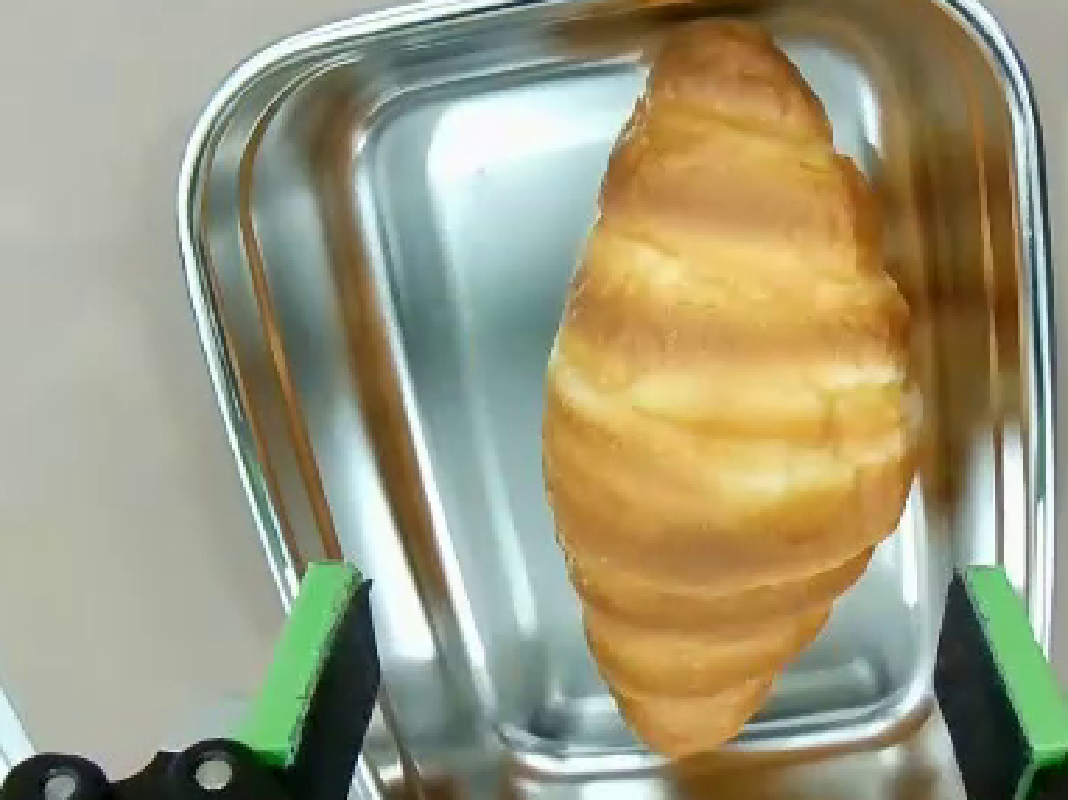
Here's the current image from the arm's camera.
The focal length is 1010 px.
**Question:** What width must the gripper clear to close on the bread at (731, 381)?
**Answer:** 2.6 in

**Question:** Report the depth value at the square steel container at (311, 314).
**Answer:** 6.8 in

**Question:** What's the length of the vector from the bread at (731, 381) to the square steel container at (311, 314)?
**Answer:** 2.9 in

